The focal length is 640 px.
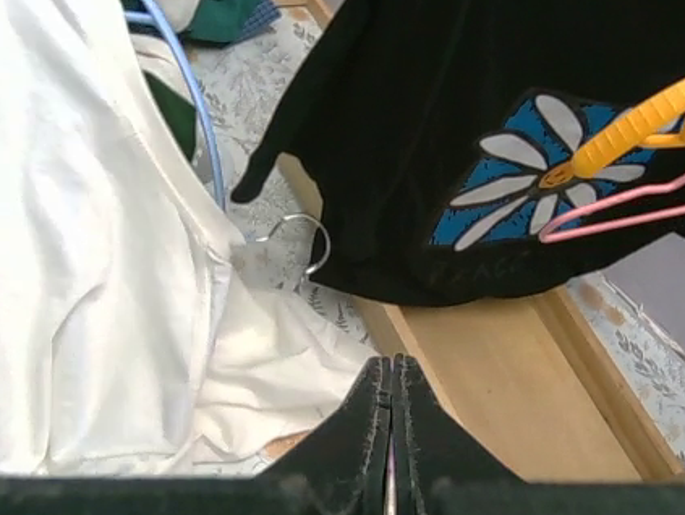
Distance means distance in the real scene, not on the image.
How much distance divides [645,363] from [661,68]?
445 mm

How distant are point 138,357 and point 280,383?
127mm

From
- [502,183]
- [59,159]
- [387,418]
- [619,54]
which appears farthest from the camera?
[502,183]

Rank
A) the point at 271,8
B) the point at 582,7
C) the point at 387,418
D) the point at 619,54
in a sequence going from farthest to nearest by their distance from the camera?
the point at 271,8, the point at 619,54, the point at 582,7, the point at 387,418

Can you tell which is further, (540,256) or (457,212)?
(540,256)

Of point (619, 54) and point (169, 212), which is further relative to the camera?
point (169, 212)

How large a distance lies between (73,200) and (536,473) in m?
0.501

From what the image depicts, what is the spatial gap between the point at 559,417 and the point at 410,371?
617 mm

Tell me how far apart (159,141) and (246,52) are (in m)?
0.409

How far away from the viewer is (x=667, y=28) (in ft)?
1.373

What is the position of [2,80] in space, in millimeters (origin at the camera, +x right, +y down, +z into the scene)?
(-229, -119, 454)

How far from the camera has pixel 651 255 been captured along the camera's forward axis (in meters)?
0.787

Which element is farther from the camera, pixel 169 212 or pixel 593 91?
pixel 169 212

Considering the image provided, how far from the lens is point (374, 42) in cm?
38.1

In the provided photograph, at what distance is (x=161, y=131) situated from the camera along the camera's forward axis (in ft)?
1.596

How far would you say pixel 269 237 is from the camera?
27.64 inches

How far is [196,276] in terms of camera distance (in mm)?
540

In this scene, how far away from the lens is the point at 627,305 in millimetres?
823

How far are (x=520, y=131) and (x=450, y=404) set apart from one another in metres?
0.280

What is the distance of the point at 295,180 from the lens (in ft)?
2.423

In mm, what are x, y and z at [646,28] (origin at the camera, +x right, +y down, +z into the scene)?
(205, -154, 416)

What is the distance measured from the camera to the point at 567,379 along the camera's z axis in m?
0.714

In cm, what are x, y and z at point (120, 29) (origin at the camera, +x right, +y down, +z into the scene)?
(-15.4, -15.9, 46.6)
